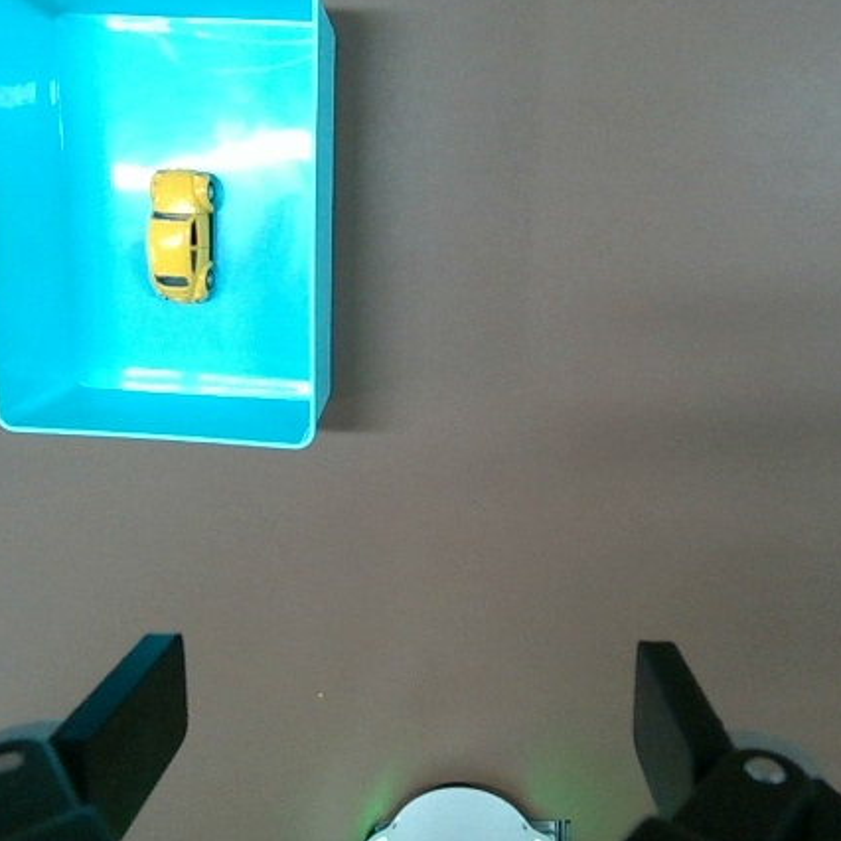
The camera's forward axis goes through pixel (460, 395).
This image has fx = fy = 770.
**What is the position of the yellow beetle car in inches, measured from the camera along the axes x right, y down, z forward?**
[-8.5, -5.0, 23.2]

